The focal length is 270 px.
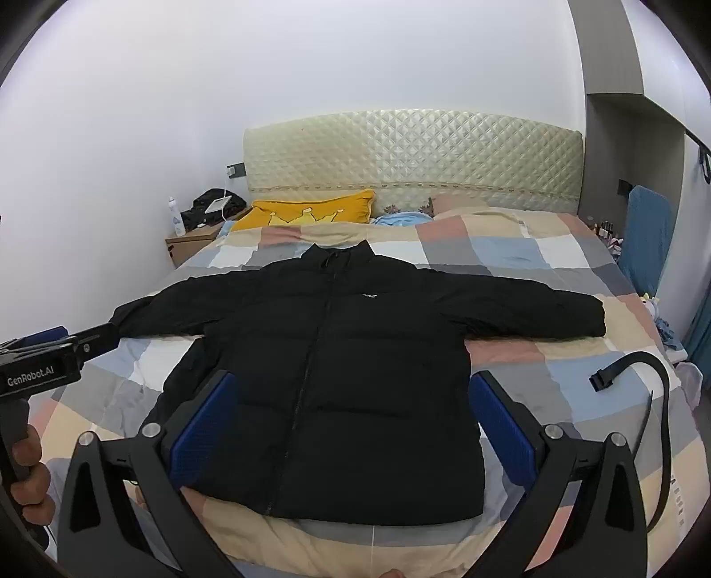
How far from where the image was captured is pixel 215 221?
4.188ft

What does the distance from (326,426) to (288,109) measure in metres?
1.360

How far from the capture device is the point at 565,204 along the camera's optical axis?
0.937 metres

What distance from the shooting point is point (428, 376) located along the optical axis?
15.62 inches

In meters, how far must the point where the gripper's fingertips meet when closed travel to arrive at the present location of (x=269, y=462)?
0.244

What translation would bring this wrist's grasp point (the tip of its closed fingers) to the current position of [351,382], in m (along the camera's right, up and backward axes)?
(-0.004, -0.092, -0.256)

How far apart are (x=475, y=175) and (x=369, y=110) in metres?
0.553

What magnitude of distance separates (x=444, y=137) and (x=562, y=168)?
57.4 cm

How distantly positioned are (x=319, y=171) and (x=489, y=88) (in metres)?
0.892

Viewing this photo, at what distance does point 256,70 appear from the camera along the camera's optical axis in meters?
0.995

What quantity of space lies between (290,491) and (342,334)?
0.269 metres

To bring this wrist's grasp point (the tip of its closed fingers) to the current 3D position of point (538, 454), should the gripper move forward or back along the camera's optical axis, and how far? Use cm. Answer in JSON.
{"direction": "back", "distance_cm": 7.0}

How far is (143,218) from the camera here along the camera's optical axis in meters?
1.070

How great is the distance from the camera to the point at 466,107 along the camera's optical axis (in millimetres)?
922

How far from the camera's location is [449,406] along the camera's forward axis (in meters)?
0.355

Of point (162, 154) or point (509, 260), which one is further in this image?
point (162, 154)

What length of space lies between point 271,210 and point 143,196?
2.433 feet

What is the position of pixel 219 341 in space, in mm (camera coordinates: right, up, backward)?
(-243, -86, -451)

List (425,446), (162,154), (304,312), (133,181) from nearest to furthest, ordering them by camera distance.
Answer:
(425,446) → (304,312) → (133,181) → (162,154)

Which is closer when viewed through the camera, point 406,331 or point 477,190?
point 406,331

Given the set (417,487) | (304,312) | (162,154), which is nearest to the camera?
(417,487)

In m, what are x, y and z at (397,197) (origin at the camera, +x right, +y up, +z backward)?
(0.198, 0.434, -1.162)

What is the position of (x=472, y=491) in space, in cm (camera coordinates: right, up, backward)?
(14.4, -24.1, -24.5)

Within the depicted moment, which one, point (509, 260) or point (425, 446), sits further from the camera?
point (509, 260)

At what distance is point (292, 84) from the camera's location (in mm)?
1022

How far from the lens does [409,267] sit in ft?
2.144

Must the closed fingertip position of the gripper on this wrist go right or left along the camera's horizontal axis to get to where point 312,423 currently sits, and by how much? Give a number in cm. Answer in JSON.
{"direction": "left", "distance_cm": 5.6}
